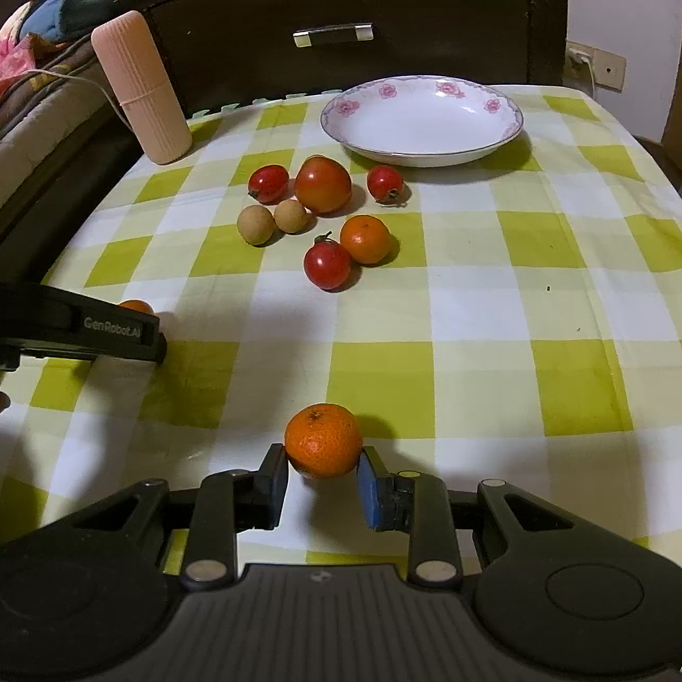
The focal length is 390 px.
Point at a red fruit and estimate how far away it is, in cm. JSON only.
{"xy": [327, 264], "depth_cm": 23.1}
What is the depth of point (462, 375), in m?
0.20
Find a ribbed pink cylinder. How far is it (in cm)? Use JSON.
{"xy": [117, 57], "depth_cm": 25.3}
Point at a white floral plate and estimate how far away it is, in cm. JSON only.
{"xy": [423, 121], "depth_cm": 32.1}
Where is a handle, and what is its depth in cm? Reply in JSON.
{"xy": [344, 31], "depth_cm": 31.9}
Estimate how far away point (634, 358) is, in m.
0.17
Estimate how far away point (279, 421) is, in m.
0.20
